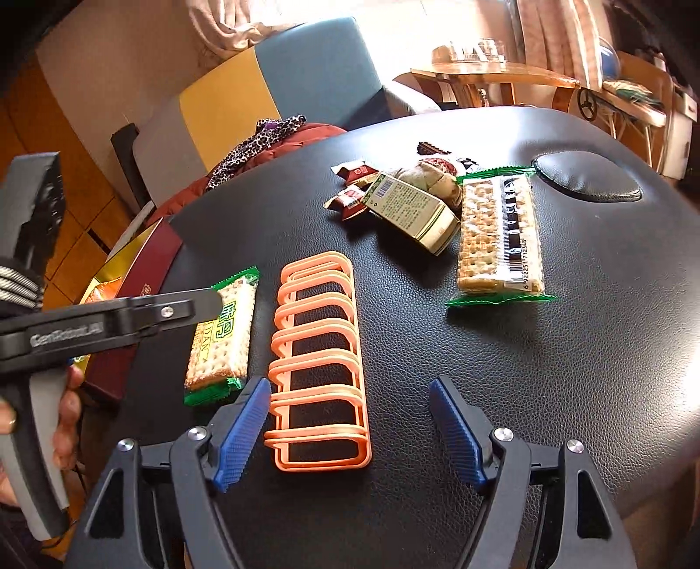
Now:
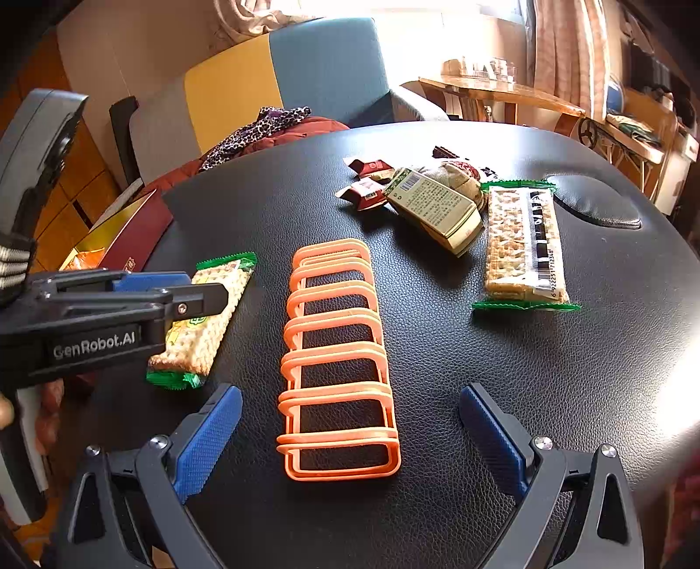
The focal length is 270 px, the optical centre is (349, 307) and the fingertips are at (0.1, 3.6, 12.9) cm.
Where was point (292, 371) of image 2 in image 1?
[278, 377]
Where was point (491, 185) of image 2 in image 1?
[466, 178]
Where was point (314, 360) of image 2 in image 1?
[294, 366]
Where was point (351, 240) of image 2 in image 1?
[330, 253]
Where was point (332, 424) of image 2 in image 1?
[315, 422]
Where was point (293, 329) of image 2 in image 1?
[278, 340]
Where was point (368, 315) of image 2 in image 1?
[339, 324]
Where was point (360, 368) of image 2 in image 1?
[337, 371]
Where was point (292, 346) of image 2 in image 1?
[280, 355]
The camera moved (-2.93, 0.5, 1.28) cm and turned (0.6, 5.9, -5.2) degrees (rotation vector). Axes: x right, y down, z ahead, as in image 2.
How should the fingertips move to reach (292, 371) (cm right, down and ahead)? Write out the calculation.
In image 1: (278, 377)
Lens distortion: small
Without the rotation = (278, 377) rotated by (-0.6, -5.9, 5.2) degrees = (241, 374)
Disparity in x = 241 - 292 = -51 px
Pixels from centre = 241 - 349 = -108 px
Depth = (focal length * move right - pixels from centre * move ahead) / disparity = (270 * (-2.93) - (-108) * 1.28) / (-51) = (-791.1 - (-138.24)) / (-51) = -652.86 / (-51) = 12.8 cm
Right of the camera ~ -2.8 cm
Down from the camera ~ 3.2 cm
From the fingertips = (right, down, depth) - fingertips = (-2.8, 3.2, 12.8) - (0.1, 3.6, 12.9) = (-2.9, -0.4, -0.1) cm
Would the fingertips close on that exact spot? maybe
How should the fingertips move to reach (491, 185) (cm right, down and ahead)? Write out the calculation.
In image 1: (466, 178)
Lens distortion: too large to triangulate
Estimated depth ~ 16.6 cm
Right of the camera ~ 10.7 cm
Down from the camera ~ -9.1 cm
From the fingertips = (right, down, depth) - fingertips = (10.7, -9.1, 16.6) - (0.1, 3.6, 12.9) = (10.6, -12.7, 3.7) cm
Would the fingertips close on that exact spot? no
